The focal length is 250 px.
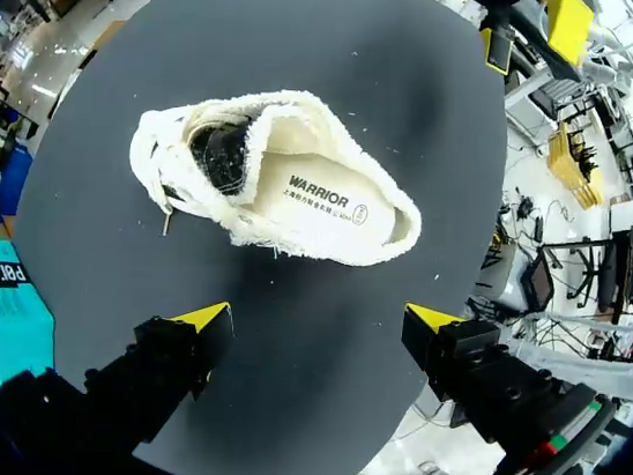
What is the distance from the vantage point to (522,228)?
1.114 m

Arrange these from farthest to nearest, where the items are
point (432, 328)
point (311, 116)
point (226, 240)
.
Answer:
1. point (226, 240)
2. point (311, 116)
3. point (432, 328)

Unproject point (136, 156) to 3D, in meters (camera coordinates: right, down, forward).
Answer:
(-0.149, -0.064, 0.153)

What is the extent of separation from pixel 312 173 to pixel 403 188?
100mm

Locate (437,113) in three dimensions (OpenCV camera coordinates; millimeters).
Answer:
(146, -147, 241)

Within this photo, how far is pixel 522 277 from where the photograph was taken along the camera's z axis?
72.9 cm

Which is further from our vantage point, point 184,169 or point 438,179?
point 438,179

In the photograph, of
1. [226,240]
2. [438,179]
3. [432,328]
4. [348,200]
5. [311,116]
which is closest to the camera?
[432,328]

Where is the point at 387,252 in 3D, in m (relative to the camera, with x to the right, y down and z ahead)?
(0.052, 0.011, 0.173)

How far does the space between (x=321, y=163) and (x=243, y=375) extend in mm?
208

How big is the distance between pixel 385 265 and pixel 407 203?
0.224 feet

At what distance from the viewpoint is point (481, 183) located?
242 mm

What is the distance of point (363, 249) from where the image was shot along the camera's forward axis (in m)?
0.172

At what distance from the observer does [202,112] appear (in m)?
0.131

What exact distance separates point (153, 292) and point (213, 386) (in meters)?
0.111

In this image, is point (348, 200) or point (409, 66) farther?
point (409, 66)

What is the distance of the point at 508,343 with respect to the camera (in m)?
0.694

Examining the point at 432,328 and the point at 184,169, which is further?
the point at 184,169

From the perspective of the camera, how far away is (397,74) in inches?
9.40

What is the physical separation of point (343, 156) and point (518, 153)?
1758 mm

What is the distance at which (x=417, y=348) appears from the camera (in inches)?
3.49

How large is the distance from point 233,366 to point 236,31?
1.293 feet

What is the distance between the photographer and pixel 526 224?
112.2 cm
